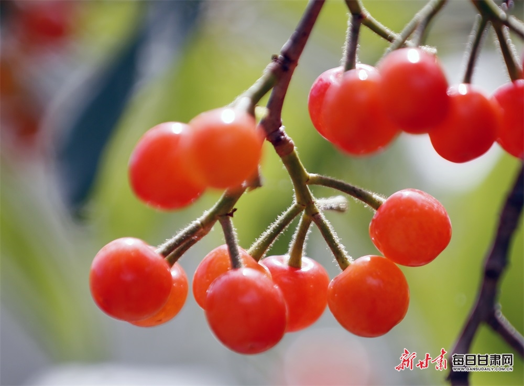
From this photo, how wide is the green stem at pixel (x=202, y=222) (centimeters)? 0.2 cm
